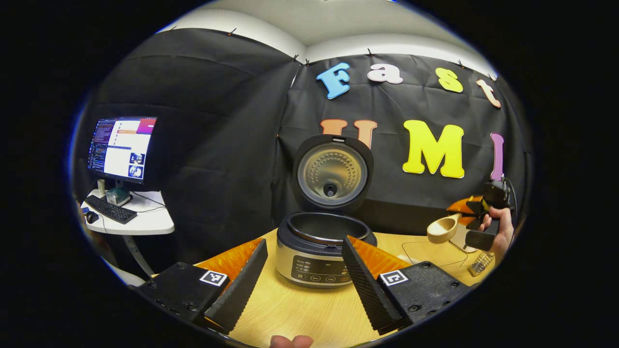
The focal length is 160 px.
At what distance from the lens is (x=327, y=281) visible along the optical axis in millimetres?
221

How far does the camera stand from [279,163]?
2.995 ft

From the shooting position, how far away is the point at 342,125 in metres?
0.798

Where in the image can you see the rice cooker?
(322, 249)

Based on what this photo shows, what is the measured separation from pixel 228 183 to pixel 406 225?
0.951m

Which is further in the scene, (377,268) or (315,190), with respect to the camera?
(315,190)

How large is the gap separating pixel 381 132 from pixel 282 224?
0.671 m

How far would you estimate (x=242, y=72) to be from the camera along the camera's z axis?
662 millimetres

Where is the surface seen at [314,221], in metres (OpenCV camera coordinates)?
(0.016, 0.146, 0.408)

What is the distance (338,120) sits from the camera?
32.01 inches

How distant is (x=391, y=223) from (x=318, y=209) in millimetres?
444

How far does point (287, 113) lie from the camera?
3.032ft

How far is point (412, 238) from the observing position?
54.5 centimetres

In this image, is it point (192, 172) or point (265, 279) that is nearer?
point (265, 279)

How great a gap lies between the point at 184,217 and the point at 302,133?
86.3 cm

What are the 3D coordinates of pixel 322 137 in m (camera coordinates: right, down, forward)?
(0.035, -0.109, 0.372)

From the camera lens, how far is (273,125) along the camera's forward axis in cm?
91.2

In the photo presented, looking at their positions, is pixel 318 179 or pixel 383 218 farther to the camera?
pixel 383 218

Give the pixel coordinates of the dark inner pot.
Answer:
(325, 227)
